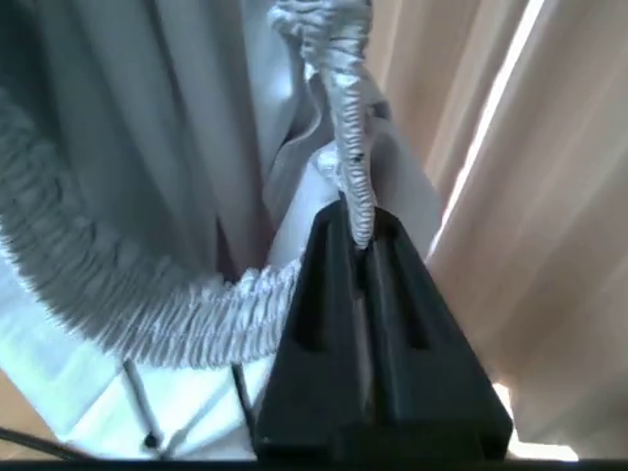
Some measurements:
From where this photo was taken, how far away is point [537, 315]? Round it.
approx. 0.83 m
What's the camera depth reading for point [564, 335]? Round it.
approx. 0.80 m
how far is point [534, 372] from point [537, 315] in real life
Round it.
approx. 0.16 m
